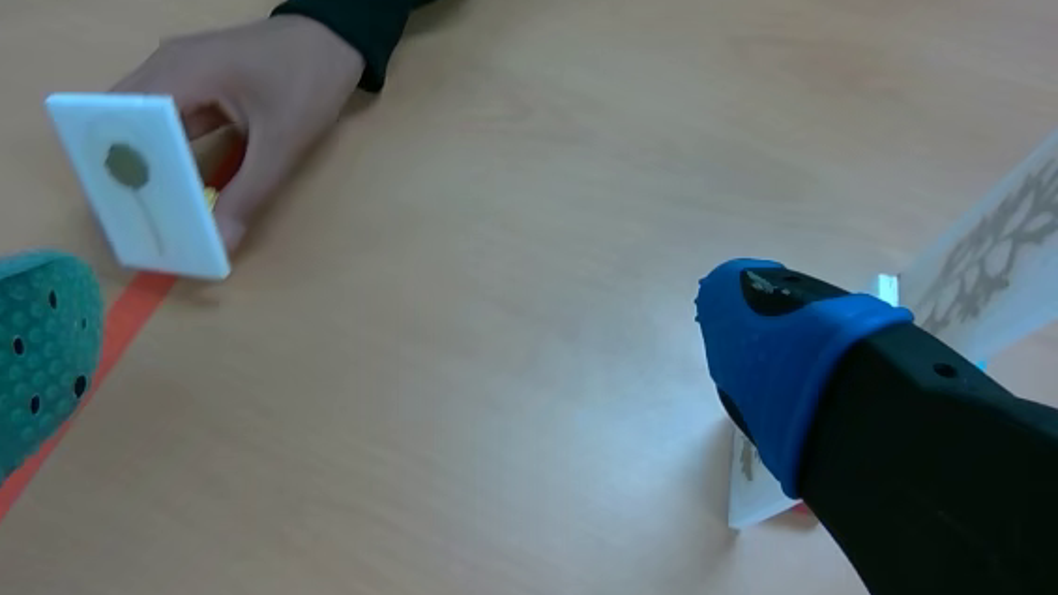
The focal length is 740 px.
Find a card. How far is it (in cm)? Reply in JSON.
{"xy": [128, 148], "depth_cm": 30.0}
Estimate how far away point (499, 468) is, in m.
0.314
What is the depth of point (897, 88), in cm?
42.8
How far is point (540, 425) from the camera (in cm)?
32.4
